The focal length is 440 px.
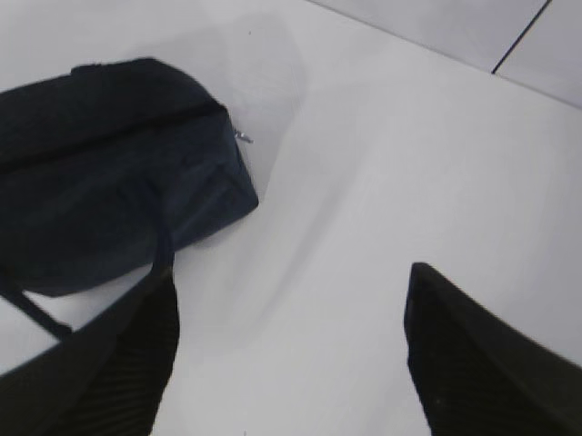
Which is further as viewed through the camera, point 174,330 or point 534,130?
point 534,130

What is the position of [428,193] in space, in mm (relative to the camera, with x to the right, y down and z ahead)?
(144, -8, 473)

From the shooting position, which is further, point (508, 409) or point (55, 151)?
point (55, 151)

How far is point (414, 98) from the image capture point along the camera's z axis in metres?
0.50

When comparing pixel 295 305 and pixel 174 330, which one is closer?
pixel 174 330

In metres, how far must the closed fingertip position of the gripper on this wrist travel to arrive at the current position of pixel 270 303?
0.35

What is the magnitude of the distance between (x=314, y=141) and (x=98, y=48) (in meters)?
0.28

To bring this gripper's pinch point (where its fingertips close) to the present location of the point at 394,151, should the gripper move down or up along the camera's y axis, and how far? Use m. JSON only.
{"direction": "up", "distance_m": 0.079}

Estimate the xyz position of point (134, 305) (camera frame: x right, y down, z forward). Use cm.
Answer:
(-3.3, 2.2, 9.4)

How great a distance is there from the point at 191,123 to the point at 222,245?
0.18m

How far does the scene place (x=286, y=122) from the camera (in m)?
0.50

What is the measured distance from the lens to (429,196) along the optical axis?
1.549 feet

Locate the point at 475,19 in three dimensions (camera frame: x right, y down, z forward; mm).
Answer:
(174, -173, 429)

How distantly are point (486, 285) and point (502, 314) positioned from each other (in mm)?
31

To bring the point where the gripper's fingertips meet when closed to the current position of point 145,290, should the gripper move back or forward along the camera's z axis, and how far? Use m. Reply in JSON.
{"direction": "back", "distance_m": 0.021}

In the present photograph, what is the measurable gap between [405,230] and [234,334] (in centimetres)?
20.6

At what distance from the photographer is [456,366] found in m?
0.09

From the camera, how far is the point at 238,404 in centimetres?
43.9

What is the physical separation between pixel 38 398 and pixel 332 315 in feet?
1.33

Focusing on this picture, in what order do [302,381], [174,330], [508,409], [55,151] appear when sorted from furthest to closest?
[302,381], [55,151], [174,330], [508,409]

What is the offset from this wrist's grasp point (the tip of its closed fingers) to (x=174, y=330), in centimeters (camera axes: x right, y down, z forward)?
(-3.0, 0.8, -0.5)

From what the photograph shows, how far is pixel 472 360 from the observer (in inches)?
3.19

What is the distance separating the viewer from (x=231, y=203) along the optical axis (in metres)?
0.41

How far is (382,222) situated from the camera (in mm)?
469

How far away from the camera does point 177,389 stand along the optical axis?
0.45 meters

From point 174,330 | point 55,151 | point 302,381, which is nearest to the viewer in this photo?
point 174,330
